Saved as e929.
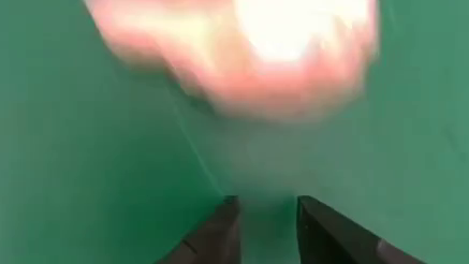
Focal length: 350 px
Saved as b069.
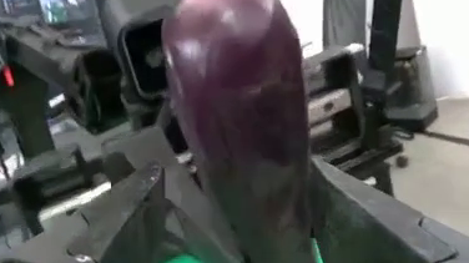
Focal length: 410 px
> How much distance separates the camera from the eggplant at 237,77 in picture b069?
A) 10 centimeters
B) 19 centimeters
A
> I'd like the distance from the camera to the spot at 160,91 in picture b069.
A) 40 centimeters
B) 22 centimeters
B
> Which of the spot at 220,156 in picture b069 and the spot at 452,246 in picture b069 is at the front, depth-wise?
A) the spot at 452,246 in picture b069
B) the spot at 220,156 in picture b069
A
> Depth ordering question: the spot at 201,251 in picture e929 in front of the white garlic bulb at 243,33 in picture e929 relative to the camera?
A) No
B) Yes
B
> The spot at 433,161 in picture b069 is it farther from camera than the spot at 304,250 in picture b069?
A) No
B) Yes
B
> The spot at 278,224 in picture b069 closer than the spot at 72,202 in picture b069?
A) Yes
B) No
A
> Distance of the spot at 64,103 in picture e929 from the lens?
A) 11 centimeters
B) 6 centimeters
A
